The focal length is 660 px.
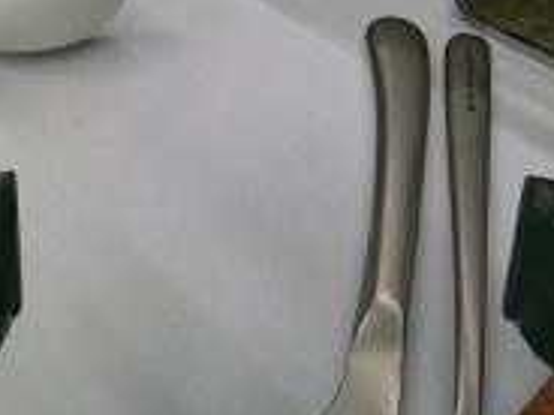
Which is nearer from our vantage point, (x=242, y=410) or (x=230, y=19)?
(x=242, y=410)

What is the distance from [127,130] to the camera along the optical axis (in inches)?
7.46

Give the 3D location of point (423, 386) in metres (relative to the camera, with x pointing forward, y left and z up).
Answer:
(0.143, -0.030, -0.037)

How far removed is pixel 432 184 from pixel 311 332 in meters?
0.053

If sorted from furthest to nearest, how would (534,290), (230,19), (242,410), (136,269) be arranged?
(230,19), (136,269), (242,410), (534,290)

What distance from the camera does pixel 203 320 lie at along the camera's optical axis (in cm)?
15.2

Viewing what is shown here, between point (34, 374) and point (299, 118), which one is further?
point (299, 118)

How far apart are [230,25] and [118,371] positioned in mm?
125

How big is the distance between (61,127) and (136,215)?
0.141 ft

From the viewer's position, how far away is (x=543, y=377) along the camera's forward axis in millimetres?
145

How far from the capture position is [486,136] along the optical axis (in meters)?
0.183

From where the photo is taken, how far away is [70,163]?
7.13 inches

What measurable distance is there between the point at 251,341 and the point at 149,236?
0.128ft

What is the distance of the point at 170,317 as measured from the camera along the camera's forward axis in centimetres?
15.2

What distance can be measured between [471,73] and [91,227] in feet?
0.387

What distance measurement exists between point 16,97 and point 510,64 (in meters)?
0.153

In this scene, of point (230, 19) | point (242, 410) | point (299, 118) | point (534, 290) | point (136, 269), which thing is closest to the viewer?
point (534, 290)

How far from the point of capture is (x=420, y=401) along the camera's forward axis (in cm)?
14.1

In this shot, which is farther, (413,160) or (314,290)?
(413,160)

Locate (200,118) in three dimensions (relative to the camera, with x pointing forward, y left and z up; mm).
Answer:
(192, 23, 26)

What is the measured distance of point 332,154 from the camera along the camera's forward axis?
0.183 m

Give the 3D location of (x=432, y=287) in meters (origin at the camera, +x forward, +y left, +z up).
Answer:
(0.157, -0.035, -0.018)

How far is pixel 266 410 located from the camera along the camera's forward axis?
0.457 ft
